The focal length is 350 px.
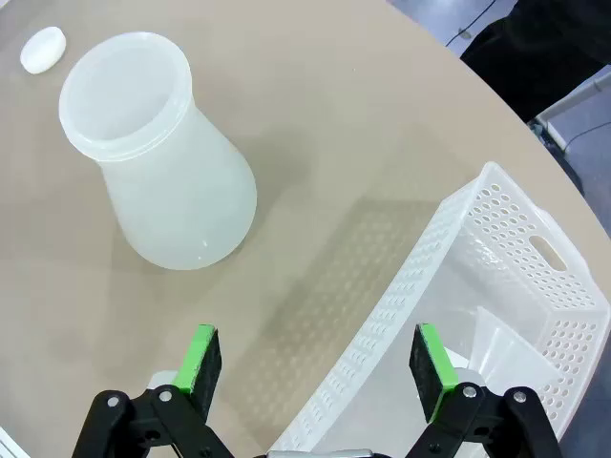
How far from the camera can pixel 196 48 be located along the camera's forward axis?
0.273 metres

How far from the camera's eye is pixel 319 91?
28.9 centimetres

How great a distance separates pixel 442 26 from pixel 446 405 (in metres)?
1.634

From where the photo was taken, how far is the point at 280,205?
0.888 feet

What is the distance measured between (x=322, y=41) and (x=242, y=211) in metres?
0.189

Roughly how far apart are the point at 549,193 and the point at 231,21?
38.9 centimetres

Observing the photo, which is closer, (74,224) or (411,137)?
(74,224)

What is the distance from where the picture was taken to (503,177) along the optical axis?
0.745ft

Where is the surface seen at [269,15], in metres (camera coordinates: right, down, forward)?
(-0.037, -0.213, 0.291)

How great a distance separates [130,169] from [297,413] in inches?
8.92

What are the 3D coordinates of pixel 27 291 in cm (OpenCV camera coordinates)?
(-24.0, 5.0, 22.3)

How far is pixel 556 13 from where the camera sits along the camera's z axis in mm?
455

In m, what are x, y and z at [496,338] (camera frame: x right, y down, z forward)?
(0.185, 0.103, 0.292)

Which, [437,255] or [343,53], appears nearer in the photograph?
[437,255]

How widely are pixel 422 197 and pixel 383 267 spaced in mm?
73

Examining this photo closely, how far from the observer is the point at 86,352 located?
228mm

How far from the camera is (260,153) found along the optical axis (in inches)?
10.73

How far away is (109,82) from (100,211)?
0.182m

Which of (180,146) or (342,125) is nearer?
(180,146)

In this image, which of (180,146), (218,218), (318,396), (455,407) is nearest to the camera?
(455,407)

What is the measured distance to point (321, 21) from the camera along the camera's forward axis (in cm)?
30.0

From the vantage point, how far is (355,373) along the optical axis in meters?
0.197

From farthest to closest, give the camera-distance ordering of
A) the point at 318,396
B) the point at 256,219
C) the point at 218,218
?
the point at 256,219 → the point at 318,396 → the point at 218,218
